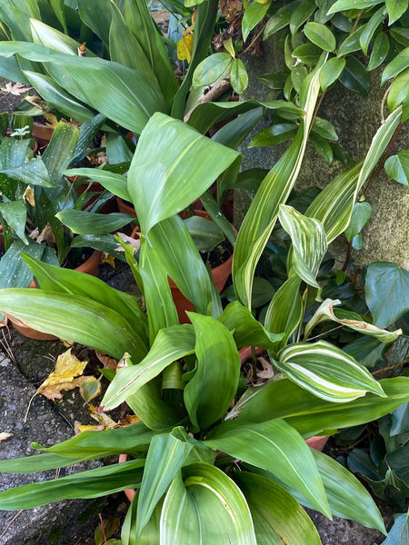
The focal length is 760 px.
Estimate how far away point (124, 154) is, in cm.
135.2
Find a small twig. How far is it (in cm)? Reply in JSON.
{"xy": [210, 96], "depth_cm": 139.0}
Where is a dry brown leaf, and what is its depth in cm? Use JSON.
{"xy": [63, 376], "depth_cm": 135.8}
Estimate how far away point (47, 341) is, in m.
1.45
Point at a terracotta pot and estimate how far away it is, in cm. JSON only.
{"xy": [216, 277], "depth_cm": 138.0}
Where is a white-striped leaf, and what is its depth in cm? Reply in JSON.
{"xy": [271, 199], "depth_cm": 109.4}
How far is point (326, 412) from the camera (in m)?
1.02
